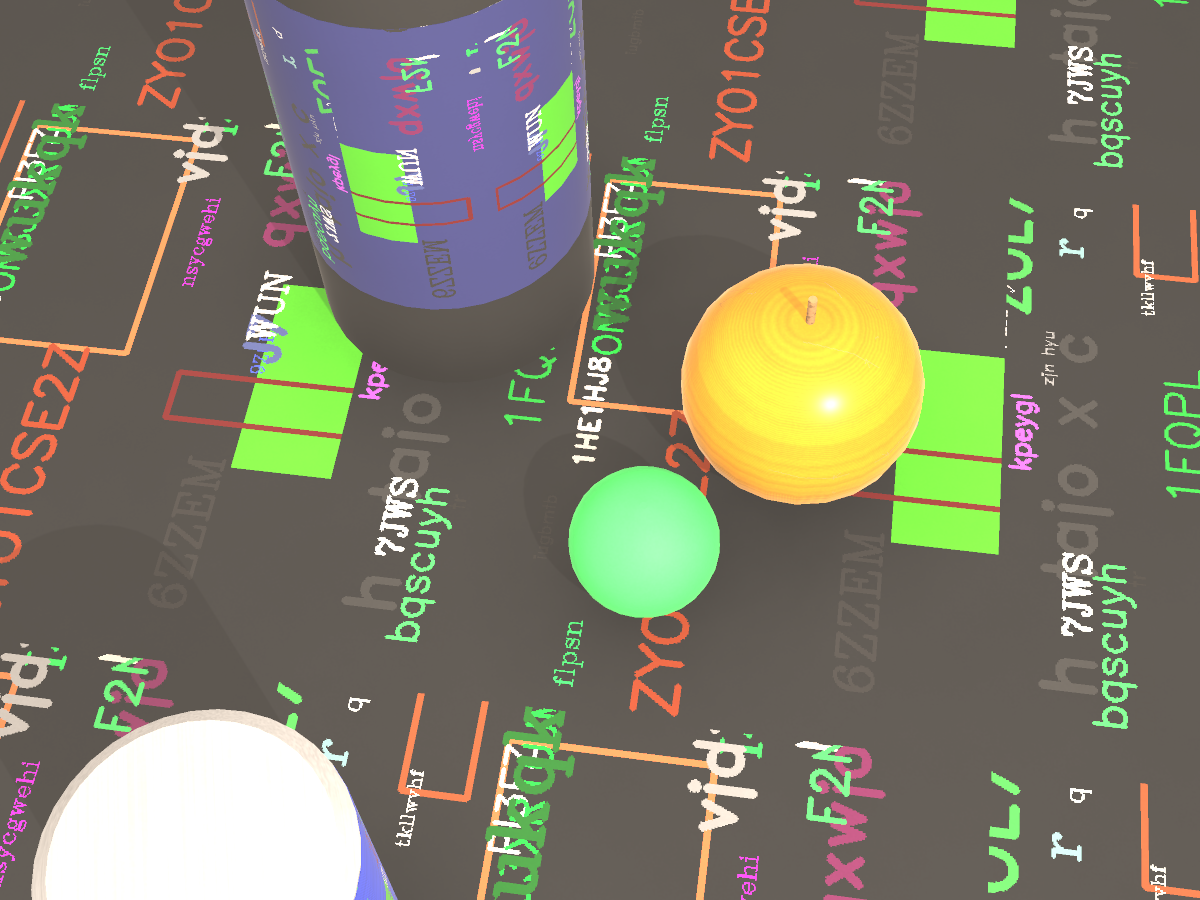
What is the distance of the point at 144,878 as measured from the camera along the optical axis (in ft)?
1.127

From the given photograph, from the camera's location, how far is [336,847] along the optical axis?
0.346 metres

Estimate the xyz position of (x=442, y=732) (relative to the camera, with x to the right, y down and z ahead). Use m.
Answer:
(-0.044, 0.079, 0.487)

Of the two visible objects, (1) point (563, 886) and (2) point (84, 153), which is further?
(2) point (84, 153)

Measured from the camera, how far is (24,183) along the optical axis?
592mm

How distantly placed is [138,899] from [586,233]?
0.261m

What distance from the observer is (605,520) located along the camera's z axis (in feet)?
1.556

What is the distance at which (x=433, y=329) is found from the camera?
20.51 inches

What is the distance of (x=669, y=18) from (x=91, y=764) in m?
0.367

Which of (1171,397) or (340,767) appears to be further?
(1171,397)

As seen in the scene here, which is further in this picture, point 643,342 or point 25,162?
point 25,162

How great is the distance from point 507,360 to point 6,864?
0.205m

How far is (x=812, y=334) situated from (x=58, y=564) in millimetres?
233

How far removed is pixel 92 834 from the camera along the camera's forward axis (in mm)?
348

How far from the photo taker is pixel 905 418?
0.484 meters

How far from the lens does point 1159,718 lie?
48.3 cm

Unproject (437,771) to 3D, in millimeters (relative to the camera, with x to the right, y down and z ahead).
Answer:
(-45, 89, 481)
